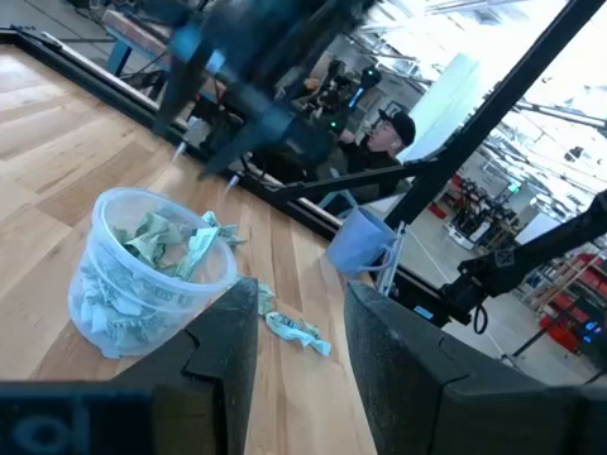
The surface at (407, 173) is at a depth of 80 cm.
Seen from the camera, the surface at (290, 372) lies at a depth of 39 cm.
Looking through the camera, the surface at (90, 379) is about 25 cm away.
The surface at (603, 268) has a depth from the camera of 387 cm.
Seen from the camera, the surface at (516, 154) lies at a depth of 450 cm.
